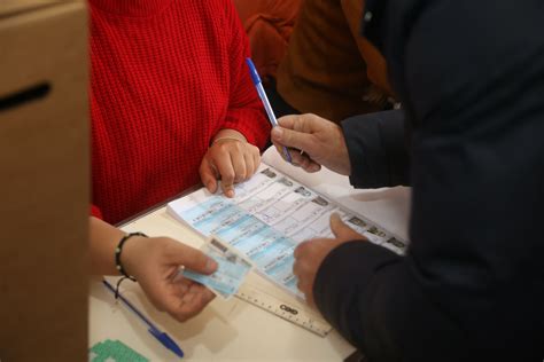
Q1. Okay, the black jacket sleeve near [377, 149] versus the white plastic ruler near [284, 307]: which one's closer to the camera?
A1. the white plastic ruler

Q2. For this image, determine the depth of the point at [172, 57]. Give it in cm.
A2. 141.2 cm

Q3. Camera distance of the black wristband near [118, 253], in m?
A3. 1.137 m

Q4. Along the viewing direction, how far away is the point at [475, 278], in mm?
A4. 921 mm

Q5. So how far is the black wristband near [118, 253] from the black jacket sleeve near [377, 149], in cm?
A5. 45.4 cm

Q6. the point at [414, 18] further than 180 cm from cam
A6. nope

